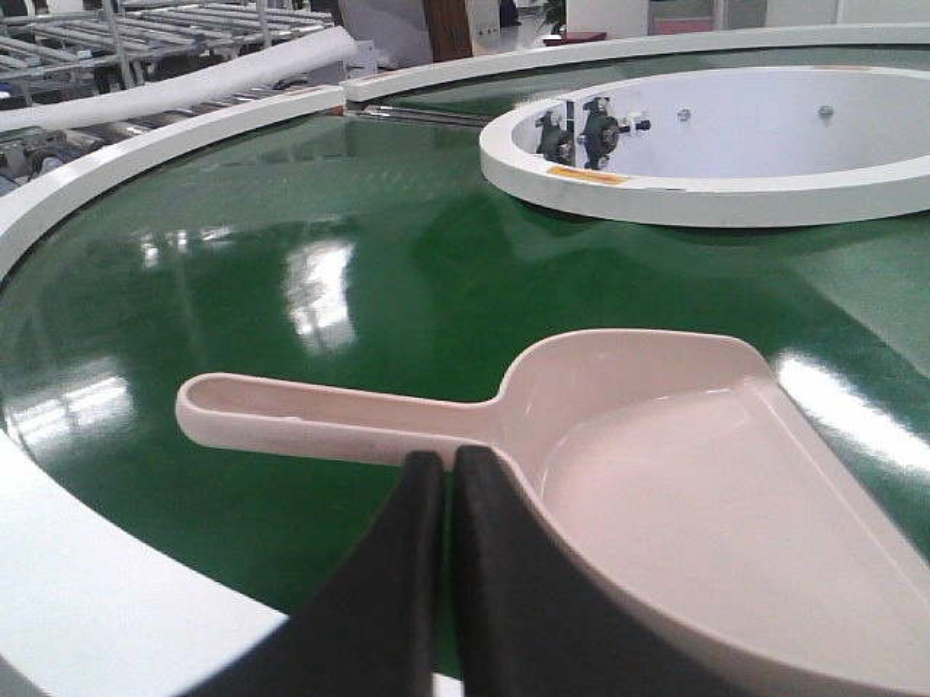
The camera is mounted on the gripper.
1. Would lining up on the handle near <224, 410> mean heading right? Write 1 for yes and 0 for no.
0
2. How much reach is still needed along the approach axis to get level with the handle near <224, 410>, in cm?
14.2 cm
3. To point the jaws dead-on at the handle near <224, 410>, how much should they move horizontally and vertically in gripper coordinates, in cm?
8.3 cm to the left, 6.3 cm down
